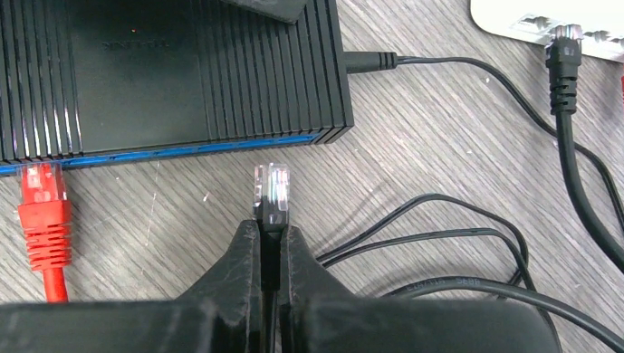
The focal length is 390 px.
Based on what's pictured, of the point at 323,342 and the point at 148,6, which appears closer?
the point at 323,342

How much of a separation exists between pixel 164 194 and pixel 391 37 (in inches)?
4.60

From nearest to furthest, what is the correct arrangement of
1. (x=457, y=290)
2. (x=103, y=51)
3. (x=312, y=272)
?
(x=312, y=272), (x=103, y=51), (x=457, y=290)

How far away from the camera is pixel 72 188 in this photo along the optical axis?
0.134 m

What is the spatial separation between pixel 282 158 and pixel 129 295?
0.076 meters

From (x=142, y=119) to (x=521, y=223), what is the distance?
0.164 m

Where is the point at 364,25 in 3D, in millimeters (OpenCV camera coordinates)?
(22, -65, 173)

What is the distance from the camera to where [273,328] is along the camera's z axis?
110 mm

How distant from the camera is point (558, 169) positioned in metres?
0.191

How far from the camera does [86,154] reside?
11.4 cm

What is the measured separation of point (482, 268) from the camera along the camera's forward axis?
0.175 meters

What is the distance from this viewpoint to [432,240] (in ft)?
0.558

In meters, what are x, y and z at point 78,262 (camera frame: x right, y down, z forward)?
(-0.083, 0.031, 0.132)

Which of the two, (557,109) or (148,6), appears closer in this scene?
(148,6)

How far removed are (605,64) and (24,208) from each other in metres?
0.258

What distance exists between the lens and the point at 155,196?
14.2 cm

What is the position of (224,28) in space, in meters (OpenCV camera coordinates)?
(-0.029, -0.049, 0.129)

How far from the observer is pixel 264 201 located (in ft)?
0.425

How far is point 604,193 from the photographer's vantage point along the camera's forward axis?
0.643 feet

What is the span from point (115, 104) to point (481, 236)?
15.5 centimetres

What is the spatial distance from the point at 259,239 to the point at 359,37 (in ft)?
0.328

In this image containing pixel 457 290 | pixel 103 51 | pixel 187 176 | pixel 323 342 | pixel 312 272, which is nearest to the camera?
pixel 323 342

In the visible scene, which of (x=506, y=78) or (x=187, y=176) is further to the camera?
(x=506, y=78)
